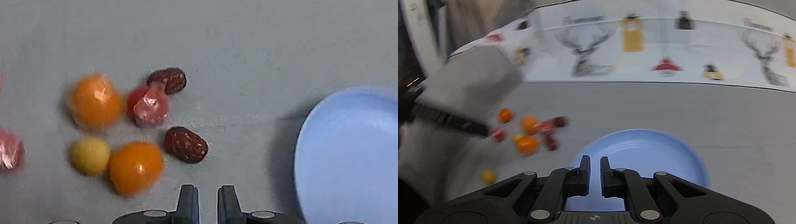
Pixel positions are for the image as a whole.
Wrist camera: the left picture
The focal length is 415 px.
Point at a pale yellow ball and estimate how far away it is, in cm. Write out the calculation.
Location: (90, 156)
Endpoints: (82, 175), (94, 137)
Size in the image = sqrt((94 - 82)^2 + (175 - 137)^2) = 40 px
Actual size: about 2.8 cm
Distance from the camera = focal length * actual size / size in the image = 415 * 2.8 / 40 = 29.1 cm
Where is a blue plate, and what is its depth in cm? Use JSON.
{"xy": [372, 168], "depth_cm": 34.8}
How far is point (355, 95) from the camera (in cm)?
36.9
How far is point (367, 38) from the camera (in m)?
0.463
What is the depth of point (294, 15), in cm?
44.9
